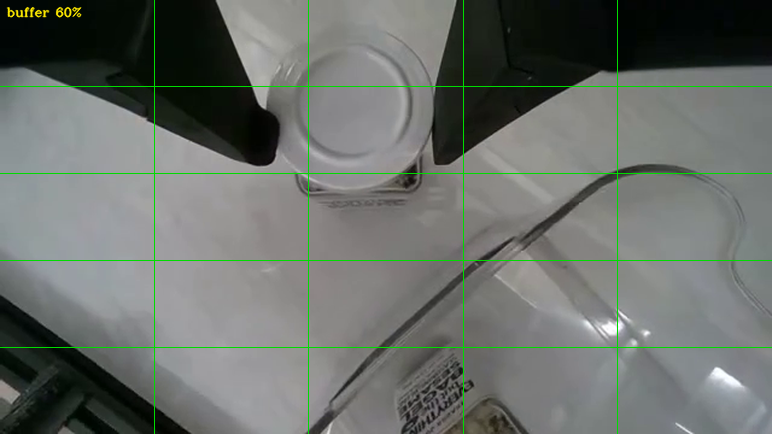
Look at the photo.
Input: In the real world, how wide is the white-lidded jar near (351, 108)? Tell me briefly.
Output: Approximately 3.9 cm.
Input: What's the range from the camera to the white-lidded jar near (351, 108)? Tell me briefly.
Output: Depth: 9.7 cm.
